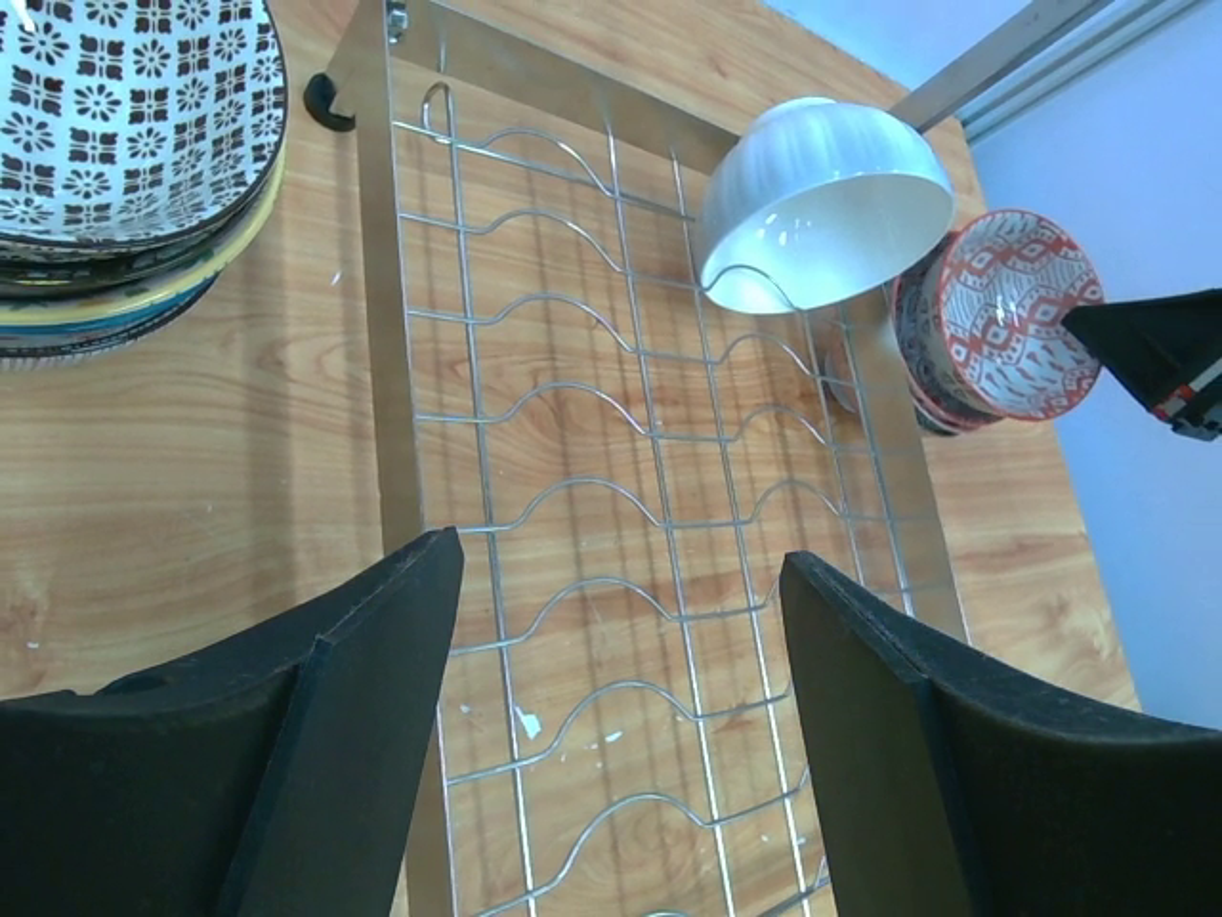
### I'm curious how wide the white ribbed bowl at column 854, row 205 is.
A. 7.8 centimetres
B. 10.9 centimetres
B

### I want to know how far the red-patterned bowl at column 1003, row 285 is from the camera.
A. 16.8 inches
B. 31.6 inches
A

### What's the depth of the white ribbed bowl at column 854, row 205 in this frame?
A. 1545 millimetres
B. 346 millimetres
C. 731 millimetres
B

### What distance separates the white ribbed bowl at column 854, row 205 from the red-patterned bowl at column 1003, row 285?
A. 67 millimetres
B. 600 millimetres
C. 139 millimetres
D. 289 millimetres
C

